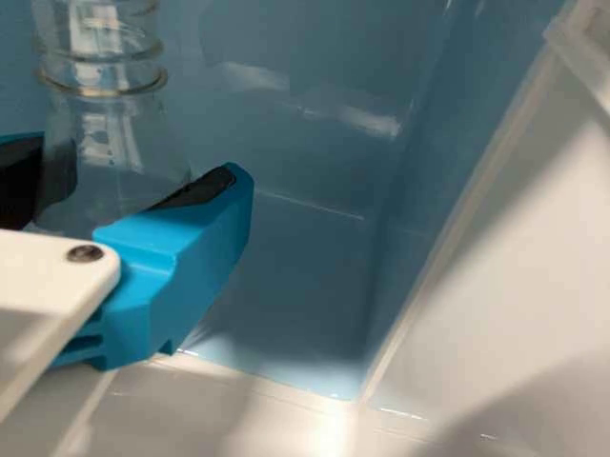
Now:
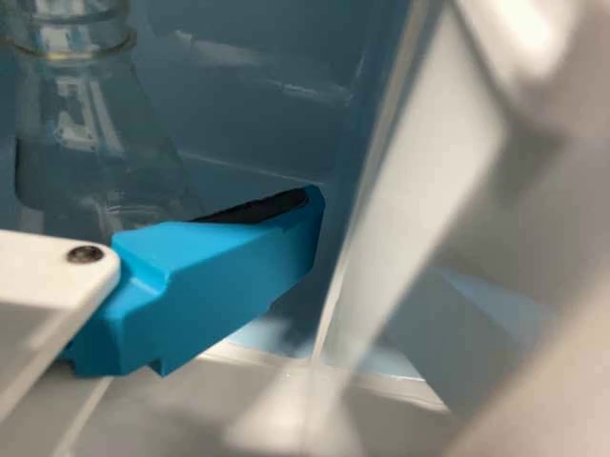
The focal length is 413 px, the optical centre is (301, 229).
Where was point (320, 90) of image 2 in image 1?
[362, 120]
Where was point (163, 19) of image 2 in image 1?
[209, 44]
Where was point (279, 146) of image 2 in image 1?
[315, 171]
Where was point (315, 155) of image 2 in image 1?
[351, 182]
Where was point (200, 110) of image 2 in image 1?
[238, 134]
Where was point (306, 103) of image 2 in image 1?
[346, 131]
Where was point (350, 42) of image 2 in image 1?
[396, 74]
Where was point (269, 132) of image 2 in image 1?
[306, 158]
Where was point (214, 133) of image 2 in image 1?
[250, 157]
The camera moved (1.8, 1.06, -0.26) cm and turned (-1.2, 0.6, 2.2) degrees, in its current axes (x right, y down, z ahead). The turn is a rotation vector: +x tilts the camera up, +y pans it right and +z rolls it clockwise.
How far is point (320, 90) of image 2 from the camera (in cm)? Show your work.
Same point in image 1: (362, 120)
Lens distortion: small
With the camera's turn undone = (362, 120) rotated by (1.2, -0.6, -2.2) degrees = (354, 109)
Disparity in x = 354 - 320 = 34 px
Pixels from centre = 354 - 301 = 53 px
Depth = (focal length * move right - pixels from centre * move ahead) / disparity = (413 * 1.8 - 53 * (-0.26)) / 34 = (743.4 - (-13.78)) / 34 = 757.18 / 34 = 22.3 cm
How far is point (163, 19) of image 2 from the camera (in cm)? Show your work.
Same point in image 1: (209, 44)
Lens distortion: small
With the camera's turn undone = (209, 44) rotated by (1.2, -0.6, -2.2) degrees = (196, 37)
Disparity in x = 196 - 163 = 33 px
Pixels from centre = 196 - 301 = -105 px
Depth = (focal length * move right - pixels from centre * move ahead) / disparity = (413 * 1.8 - (-105) * (-0.26)) / 33 = (743.4 - 27.3) / 33 = 716.1 / 33 = 21.7 cm
